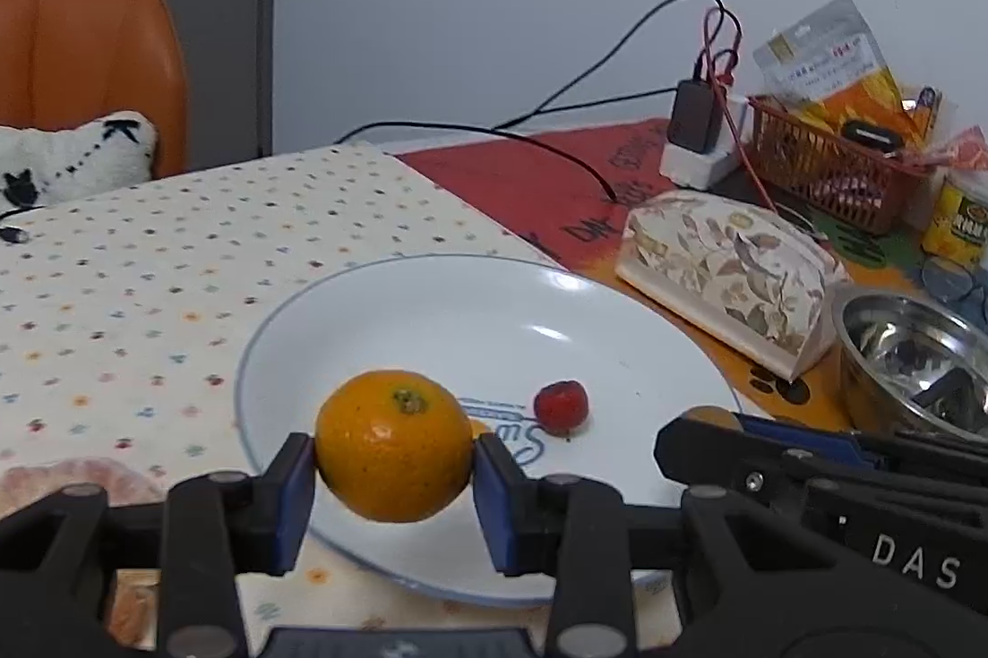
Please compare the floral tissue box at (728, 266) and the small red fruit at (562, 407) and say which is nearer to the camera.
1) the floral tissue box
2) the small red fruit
2) the small red fruit
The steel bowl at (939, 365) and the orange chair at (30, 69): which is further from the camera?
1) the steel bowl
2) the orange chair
2) the orange chair
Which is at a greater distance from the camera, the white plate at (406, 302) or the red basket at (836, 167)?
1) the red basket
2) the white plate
1) the red basket
